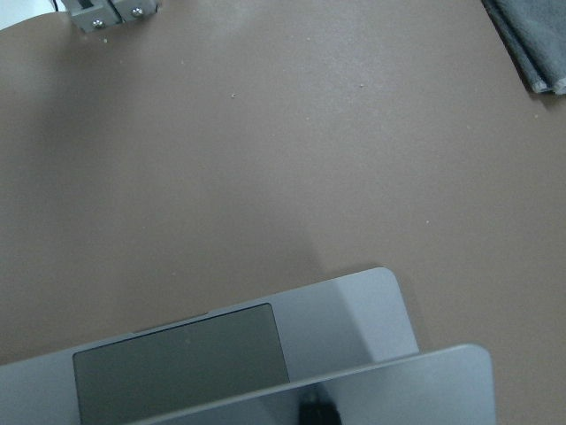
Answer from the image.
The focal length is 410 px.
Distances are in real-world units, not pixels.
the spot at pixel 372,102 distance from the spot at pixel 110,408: 280 mm.
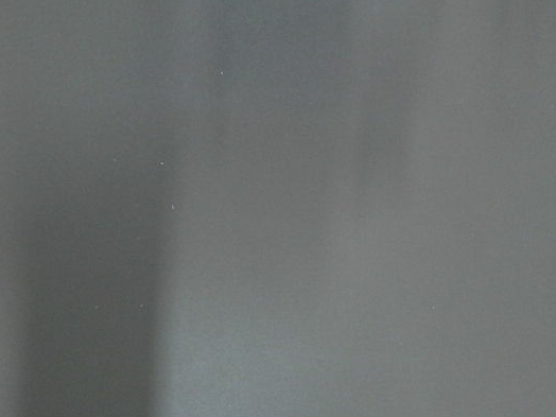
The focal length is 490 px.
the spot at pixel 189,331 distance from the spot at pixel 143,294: 41 mm.
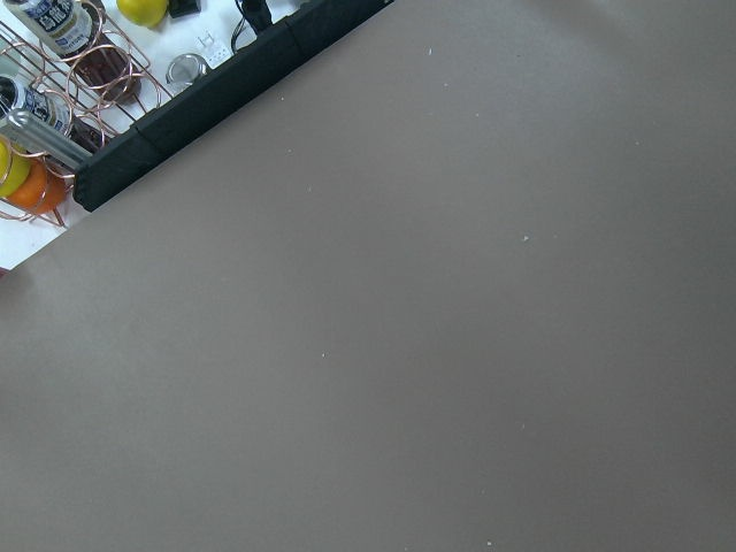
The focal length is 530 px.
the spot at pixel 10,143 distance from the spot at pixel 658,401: 695 mm.
